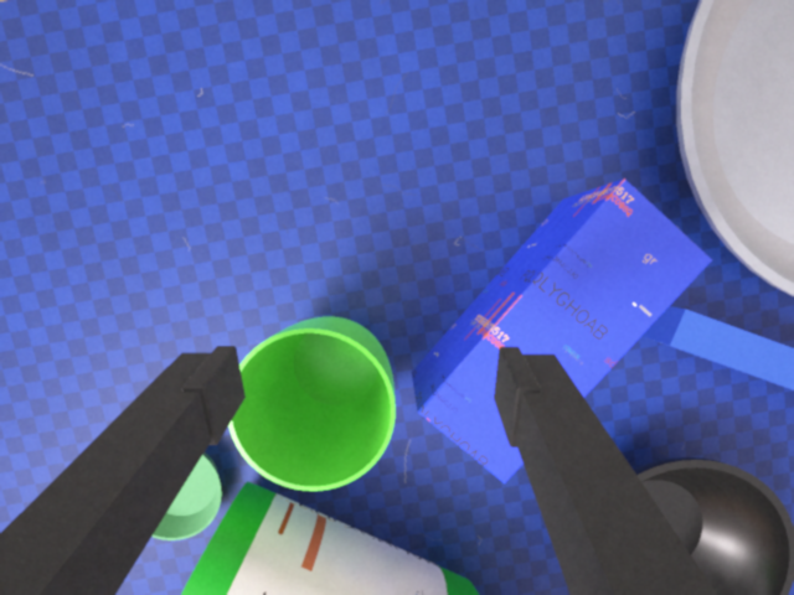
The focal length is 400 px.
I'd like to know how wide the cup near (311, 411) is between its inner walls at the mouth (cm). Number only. 5.6
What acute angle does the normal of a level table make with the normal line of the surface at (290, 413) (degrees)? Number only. 81
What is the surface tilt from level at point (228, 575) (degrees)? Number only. 39
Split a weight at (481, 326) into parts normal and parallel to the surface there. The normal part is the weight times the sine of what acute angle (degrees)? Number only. 0
